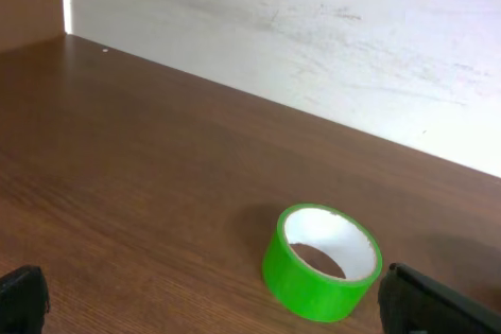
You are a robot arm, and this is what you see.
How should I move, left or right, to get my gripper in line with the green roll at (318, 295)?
right
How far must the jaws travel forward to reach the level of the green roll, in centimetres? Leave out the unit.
12.0
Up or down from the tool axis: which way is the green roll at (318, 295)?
down
